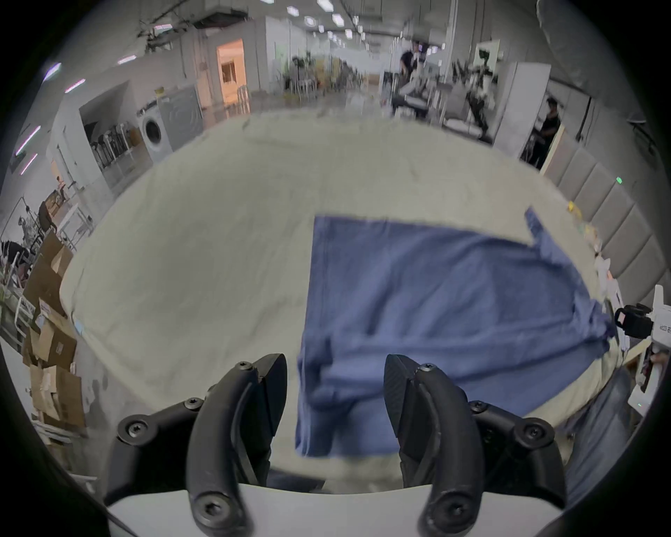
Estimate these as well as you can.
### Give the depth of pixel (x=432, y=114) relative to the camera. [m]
2.838 m

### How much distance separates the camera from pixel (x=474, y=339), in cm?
17.5 cm

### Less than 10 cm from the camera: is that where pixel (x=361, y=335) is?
no

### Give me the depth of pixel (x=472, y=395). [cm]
14.7 cm

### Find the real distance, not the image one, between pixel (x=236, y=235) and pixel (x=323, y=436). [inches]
10.3 in

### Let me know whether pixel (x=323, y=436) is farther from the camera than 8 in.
no

